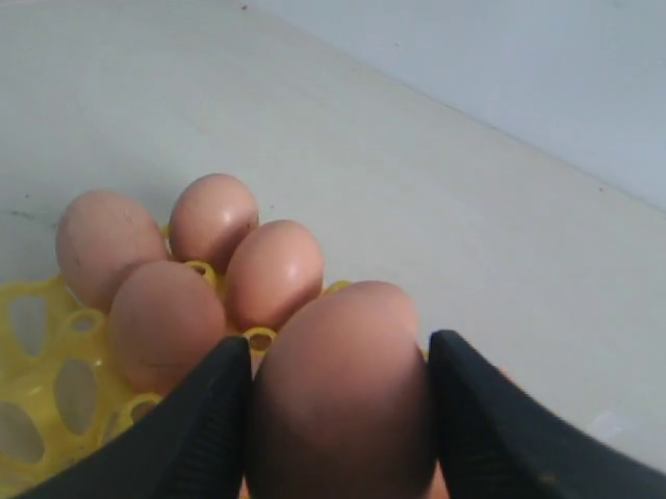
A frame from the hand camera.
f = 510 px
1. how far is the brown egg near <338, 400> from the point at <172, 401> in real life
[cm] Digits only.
3.0
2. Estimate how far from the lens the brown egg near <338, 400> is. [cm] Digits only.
9.6
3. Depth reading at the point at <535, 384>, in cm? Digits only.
25.8
